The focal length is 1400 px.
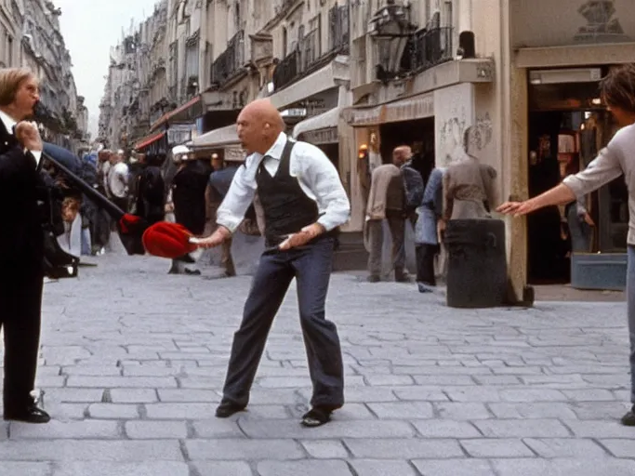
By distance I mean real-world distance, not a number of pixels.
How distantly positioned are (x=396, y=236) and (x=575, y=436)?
10.6m

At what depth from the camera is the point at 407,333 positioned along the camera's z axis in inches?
440

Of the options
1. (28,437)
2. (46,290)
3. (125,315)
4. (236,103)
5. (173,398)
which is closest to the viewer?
(28,437)

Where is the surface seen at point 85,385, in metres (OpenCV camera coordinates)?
(-1.34, 0.85, 8.08)

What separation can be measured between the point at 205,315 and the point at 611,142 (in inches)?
248

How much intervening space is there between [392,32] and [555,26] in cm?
515

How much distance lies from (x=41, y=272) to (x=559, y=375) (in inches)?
136

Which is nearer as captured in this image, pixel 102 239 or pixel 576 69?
pixel 576 69

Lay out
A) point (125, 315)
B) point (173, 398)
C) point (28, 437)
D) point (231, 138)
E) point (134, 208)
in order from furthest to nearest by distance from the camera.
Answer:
point (231, 138)
point (134, 208)
point (125, 315)
point (173, 398)
point (28, 437)

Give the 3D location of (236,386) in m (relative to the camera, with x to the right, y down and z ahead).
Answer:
(-0.41, 0.76, 7.17)

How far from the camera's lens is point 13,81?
6762 millimetres

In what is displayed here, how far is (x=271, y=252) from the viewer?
7.19 metres

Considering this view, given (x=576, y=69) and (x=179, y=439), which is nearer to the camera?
(x=179, y=439)

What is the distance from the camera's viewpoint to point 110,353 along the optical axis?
9598 millimetres

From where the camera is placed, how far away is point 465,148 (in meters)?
18.1

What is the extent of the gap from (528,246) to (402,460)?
39.8 feet

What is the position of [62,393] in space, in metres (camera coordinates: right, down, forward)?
(-1.42, 0.87, 7.77)

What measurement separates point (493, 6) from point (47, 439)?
12.2 m

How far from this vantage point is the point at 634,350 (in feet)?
22.8

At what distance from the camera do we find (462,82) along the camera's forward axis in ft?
58.6

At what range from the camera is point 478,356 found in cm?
964

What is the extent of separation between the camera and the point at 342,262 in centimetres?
2000

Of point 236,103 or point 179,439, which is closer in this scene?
point 179,439
